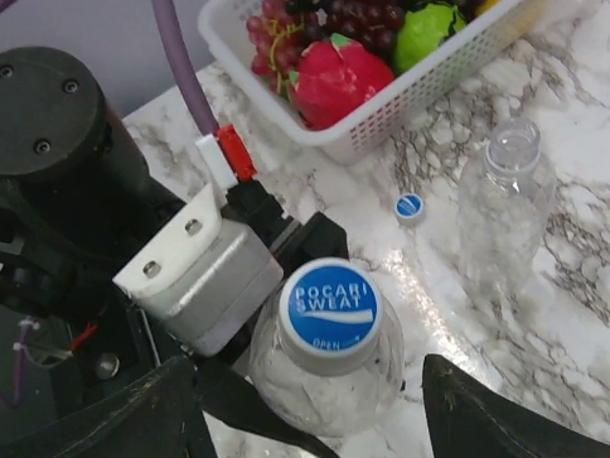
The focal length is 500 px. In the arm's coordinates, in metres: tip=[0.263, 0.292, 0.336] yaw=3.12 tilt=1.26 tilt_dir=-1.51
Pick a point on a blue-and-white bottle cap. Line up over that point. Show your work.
Blue-and-white bottle cap: pixel (330, 302)
Spot straight below the gripper: (307, 367)
Offset right in the picture ≈ 0.013 m
Offset up in the picture ≈ 0.012 m
Picture right, in the arm's axes = (cos(yaw), sin(yaw)) = (cos(3.12), sin(3.12)) = (-1.000, 0.022)
Picture up, in the arm's axes = (-sin(yaw), cos(yaw)) = (-0.022, -1.000)
Move = offset right × picture right + offset up × picture up = 0.013 × (-1.000, 0.022) + 0.012 × (-0.022, -1.000) = (-0.013, -0.012) m
Target = tip + move = (0.263, 0.292) + (-0.013, -0.012) = (0.250, 0.280) m
Length of the move = √((-0.013)² + (-0.012)²) = 0.018 m
Lined up to begin with (within 0.02 m)? 0.018 < 0.02, so yes
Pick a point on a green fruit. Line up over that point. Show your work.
Green fruit: pixel (426, 28)
Spot straight below the gripper: (307, 367)
Offset right in the picture ≈ 0.051 m
Offset up in the picture ≈ 0.388 m
Picture right, in the arm's axes = (cos(yaw), sin(yaw)) = (cos(3.12), sin(3.12)) = (-1.000, 0.022)
Picture up, in the arm's axes = (-sin(yaw), cos(yaw)) = (-0.022, -1.000)
Move = offset right × picture right + offset up × picture up = 0.051 × (-1.000, 0.022) + 0.388 × (-0.022, -1.000) = (-0.060, -0.387) m
Target = tip + move = (0.263, 0.292) + (-0.060, -0.387) = (0.203, -0.095) m
Length of the move = √((-0.060)² + (-0.387)²) = 0.392 m
Lined up to begin with (within 0.02 m)? 0.392 ≥ 0.02, so no
